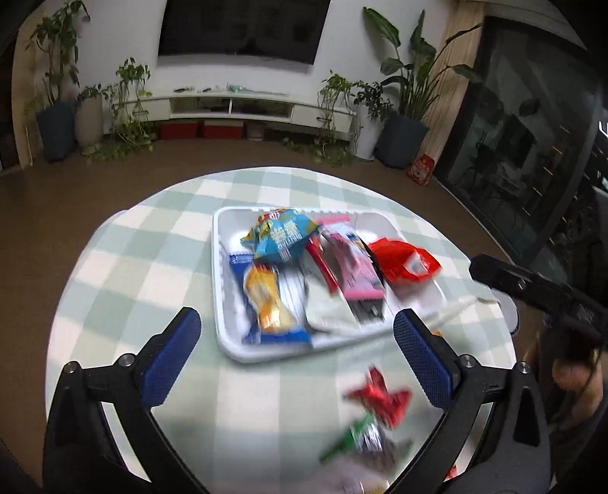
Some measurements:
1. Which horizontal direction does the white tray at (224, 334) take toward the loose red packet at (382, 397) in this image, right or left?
right
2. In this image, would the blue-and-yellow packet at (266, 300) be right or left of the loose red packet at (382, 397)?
left
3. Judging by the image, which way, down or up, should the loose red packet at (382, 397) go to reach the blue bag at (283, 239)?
up
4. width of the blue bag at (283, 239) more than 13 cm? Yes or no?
No
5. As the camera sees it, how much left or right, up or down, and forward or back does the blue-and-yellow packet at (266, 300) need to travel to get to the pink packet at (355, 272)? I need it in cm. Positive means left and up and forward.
(-8.7, 2.0, 4.0)
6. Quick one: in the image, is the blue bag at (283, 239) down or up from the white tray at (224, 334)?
up
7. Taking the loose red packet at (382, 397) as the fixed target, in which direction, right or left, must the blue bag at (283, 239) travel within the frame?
right
